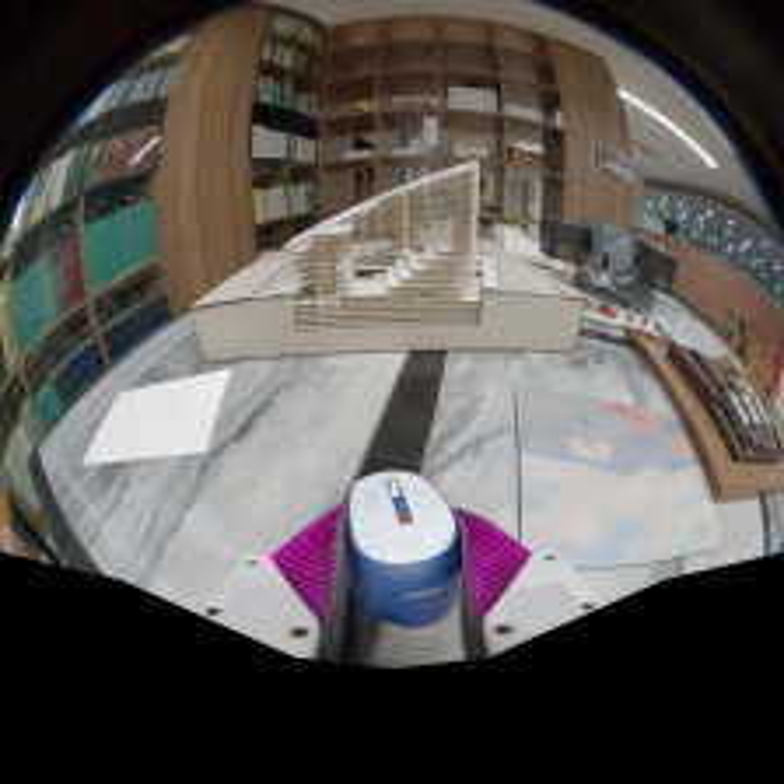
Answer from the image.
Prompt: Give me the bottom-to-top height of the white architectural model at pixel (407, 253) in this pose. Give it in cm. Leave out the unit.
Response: 22

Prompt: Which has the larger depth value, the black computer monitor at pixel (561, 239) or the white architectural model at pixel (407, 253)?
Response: black computer monitor

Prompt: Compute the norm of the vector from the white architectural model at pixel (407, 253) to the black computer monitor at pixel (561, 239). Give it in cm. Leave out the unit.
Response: 42

